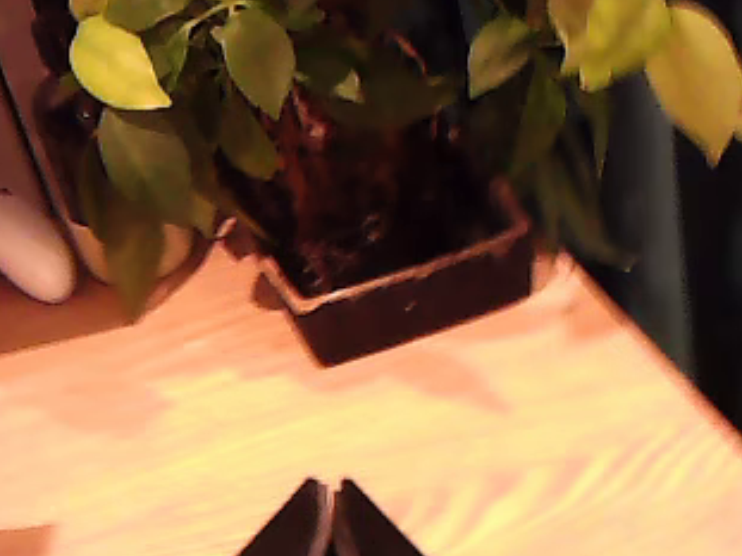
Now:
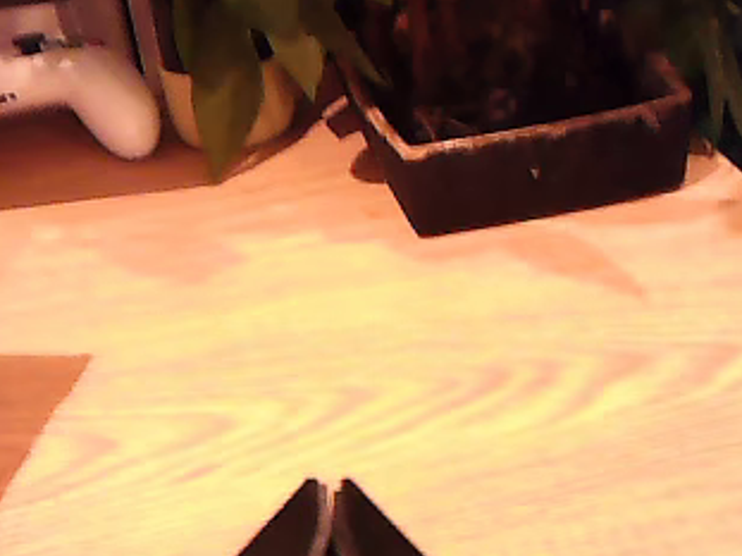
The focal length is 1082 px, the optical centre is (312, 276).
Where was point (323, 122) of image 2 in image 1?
[219, 243]
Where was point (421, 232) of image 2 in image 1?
[319, 364]
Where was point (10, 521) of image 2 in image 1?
out of view
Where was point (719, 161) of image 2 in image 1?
[558, 264]
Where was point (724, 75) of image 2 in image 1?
[555, 191]
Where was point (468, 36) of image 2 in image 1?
[339, 177]
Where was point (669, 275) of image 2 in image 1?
[528, 389]
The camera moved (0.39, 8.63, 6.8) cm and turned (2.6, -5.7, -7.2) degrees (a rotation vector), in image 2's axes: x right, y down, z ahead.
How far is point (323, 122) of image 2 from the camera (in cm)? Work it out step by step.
Same point in image 1: (219, 243)
Lens distortion: small
With the camera's turn undone = (219, 243) rotated by (-2.6, 5.7, 7.2) degrees = (328, 287)
Shift in y = 287 - 122 = 165 px
Pixels from centre = 287 - 276 = 11 px
Depth = (focal length * move down - pixels from centre * move ahead) / shift = (1082 * 8.63 - 11 * 6.8) / 165 = (9337.66 - 74.8) / 165 = 9262.86 / 165 = 56.1 cm
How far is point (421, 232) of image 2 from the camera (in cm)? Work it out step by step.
Same point in image 1: (319, 364)
Lens distortion: small
With the camera's turn undone = (319, 364) rotated by (-2.6, 5.7, 7.2) degrees = (413, 421)
Shift in y = 421 - 232 = 189 px
Pixels from centre = 421 - 276 = 145 px
Depth = (focal length * move down - pixels from centre * move ahead) / shift = (1082 * 8.63 - 145 * 6.8) / 189 = (9337.66 - 986) / 189 = 8351.66 / 189 = 44.2 cm
